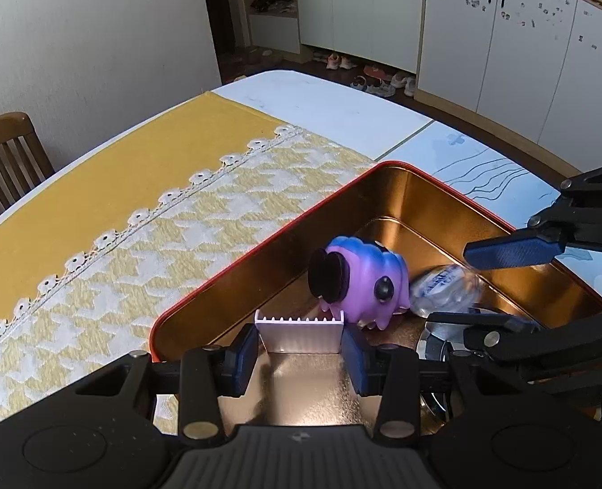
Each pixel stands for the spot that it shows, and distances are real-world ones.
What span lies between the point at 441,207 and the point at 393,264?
0.067m

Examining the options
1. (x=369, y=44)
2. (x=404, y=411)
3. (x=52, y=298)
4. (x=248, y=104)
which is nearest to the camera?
(x=404, y=411)

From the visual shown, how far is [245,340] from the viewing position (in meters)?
0.124

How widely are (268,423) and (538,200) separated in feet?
1.019

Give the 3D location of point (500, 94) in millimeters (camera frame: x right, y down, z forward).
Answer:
(1081, -822, 1447)

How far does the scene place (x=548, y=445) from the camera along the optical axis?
4.3 cm

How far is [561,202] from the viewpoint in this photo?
0.128 meters

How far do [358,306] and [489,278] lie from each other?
0.109 m

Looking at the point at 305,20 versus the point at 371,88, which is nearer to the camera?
the point at 371,88

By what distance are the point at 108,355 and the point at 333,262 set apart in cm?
16.6

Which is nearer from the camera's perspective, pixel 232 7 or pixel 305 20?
pixel 305 20

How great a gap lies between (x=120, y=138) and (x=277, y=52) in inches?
99.54

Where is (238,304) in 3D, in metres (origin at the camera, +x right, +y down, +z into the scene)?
(-0.035, 0.033, 0.182)

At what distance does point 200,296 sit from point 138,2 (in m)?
1.098

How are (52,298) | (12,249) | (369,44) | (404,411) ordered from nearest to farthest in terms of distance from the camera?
(404,411) → (52,298) → (12,249) → (369,44)

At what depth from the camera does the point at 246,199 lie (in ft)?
0.926

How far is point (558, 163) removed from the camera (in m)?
1.400

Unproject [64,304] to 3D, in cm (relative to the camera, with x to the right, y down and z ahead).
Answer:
(-19.4, 4.8, 22.1)

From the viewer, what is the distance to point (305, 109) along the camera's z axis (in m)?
0.383

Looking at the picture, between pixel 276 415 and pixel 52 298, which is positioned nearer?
pixel 276 415

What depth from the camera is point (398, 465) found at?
0.048 meters

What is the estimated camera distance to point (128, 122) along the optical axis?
988mm

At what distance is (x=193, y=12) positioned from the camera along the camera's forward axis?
915 millimetres
